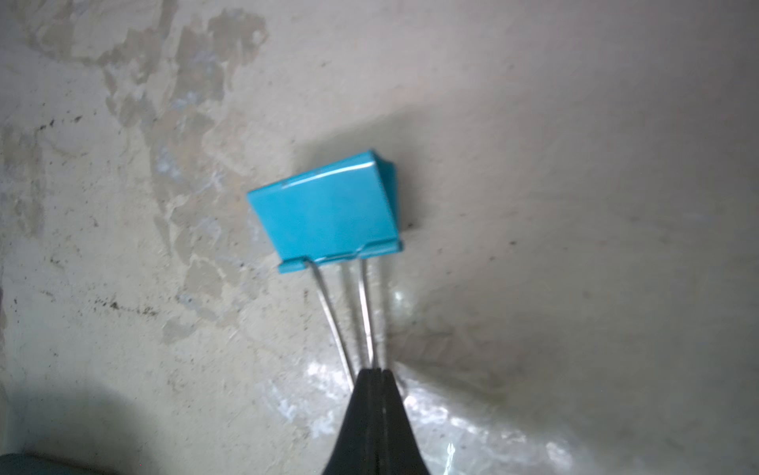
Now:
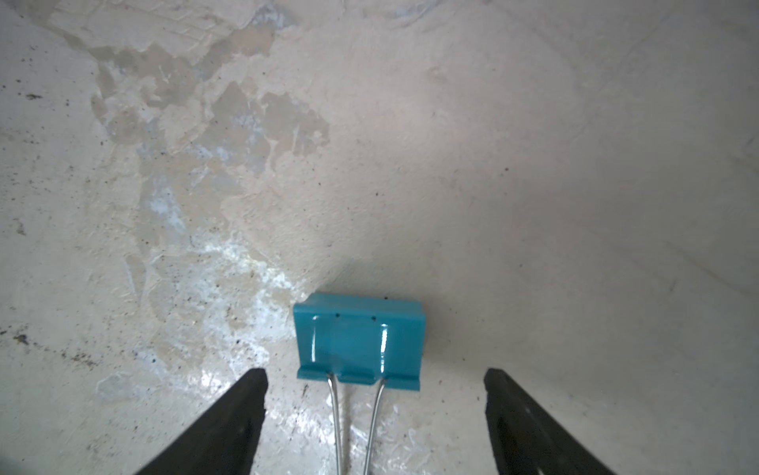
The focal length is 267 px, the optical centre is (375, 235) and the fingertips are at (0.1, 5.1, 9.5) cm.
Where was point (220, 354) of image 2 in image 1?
[232, 280]
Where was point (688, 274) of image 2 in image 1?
out of view
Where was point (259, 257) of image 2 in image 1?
[239, 179]
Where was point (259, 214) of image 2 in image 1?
[230, 138]
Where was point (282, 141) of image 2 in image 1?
[231, 58]
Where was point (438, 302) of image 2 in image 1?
[415, 156]
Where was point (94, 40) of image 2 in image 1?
[96, 52]
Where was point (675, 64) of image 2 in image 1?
out of view
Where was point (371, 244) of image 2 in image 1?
[331, 121]
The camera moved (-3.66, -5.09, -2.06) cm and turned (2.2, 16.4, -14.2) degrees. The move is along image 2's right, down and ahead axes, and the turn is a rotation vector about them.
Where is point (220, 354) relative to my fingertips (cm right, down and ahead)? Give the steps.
Match in image 1: (232, 280)
Lens distortion: small
Corrected for the turn = (232, 280) rotated by (-2.2, -16.4, 14.2) degrees = (101, 246)
Parallax in x = 101 − 220 = -119 px
Pixels from centre = 101 − 375 = -274 px
Depth = (focal length × move right − pixels from centre × move ahead) / parallax = (267 × (-3.66) − (-274) × (-2.06)) / (-119) = (-977.22 − 564.44) / (-119) = -1541.66 / (-119) = 13.0 cm
Right of the camera ≈ -7.6 cm
Down from the camera ≈ 5.4 cm
Offset = (right, down, depth) − fingertips = (-7.6, 5.4, 13.0) − (0.1, 5.1, 9.5) = (-7.7, 0.3, 3.5) cm
Between the fingers? no
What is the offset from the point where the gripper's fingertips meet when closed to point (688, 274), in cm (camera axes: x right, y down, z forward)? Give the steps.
Match in image 1: out of view, so can't triangulate
Estimated depth ≈ 11.3 cm
Right of the camera ≈ 13.4 cm
Down from the camera ≈ 1.6 cm
Offset = (right, down, depth) − fingertips = (13.4, 1.6, 11.3) − (0.1, 5.1, 9.5) = (13.3, -3.5, 1.8) cm
Between the fingers? no
